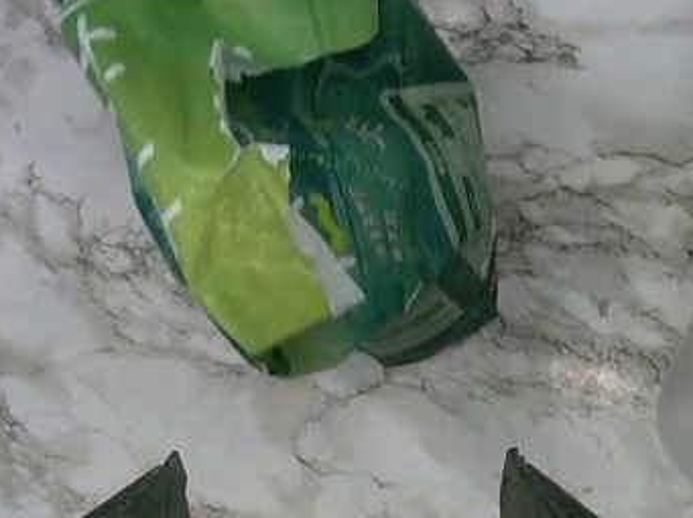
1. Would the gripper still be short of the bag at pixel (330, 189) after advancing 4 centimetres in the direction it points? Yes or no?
Yes
